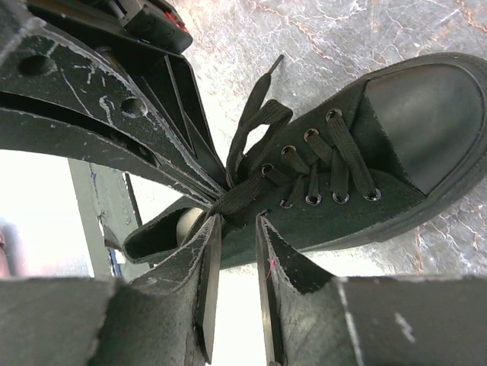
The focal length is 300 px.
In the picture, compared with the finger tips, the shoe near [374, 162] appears higher.
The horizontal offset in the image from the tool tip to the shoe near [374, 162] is 70mm to the right.
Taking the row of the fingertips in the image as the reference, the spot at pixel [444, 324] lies below it.
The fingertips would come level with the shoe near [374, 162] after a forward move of 26mm.
